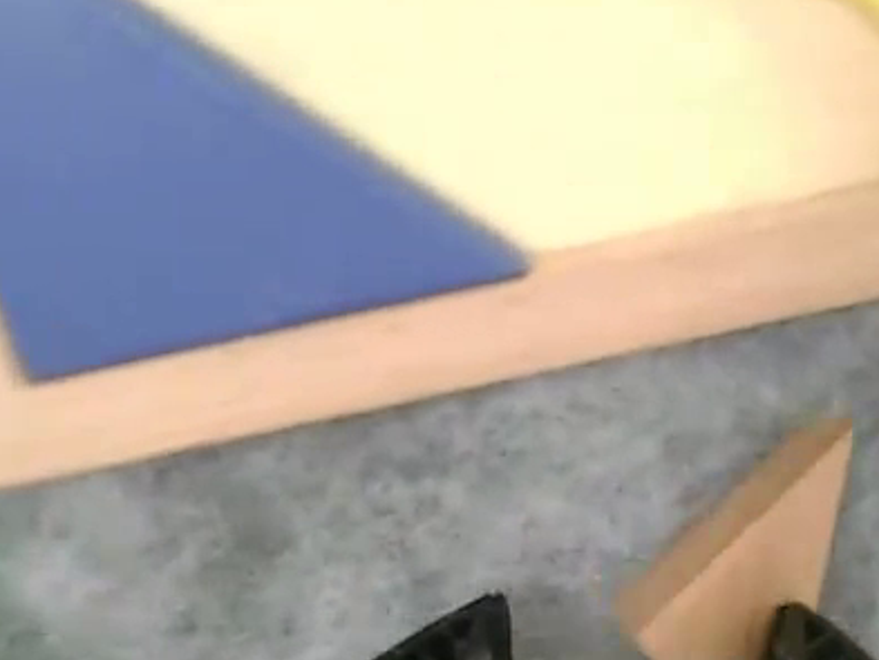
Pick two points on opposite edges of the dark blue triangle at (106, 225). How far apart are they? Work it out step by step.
Physical size ≈ 3.4 cm
Opposite edges: (19, 359), (218, 56)
Size in pixels = √((218 - 19)² + (359 - 56)²) = 363 px
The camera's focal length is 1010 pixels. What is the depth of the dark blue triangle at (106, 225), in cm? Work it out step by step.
Depth = focal length · physical size / size in pixels = 1010 · 3.4 / 363 = 9.5 cm
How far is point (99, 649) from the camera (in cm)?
12.3
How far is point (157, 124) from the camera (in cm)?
9.1
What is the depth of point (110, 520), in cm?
11.5
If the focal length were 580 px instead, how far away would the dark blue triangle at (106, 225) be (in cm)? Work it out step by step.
Depth = focal length · physical size / size in pixels = 580 · 3.4 / 363 = 5.4 cm
